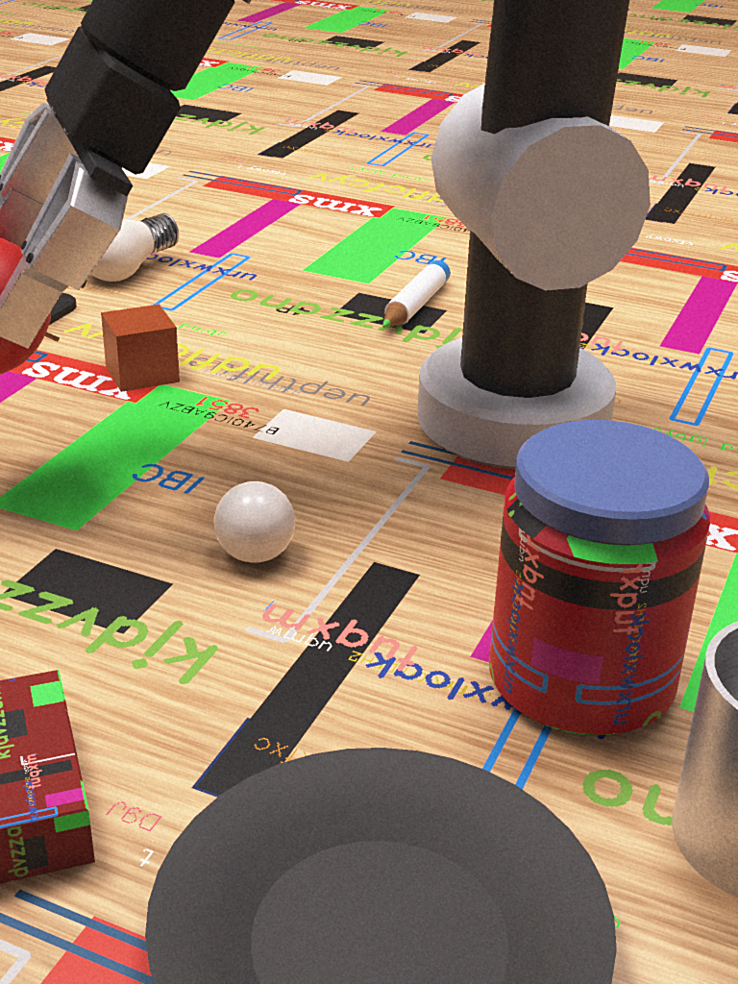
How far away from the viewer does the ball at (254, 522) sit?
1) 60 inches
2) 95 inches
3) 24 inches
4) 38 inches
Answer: 3
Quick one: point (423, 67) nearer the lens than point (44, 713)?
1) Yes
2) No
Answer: 2
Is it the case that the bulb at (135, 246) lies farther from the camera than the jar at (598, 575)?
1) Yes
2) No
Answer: 1
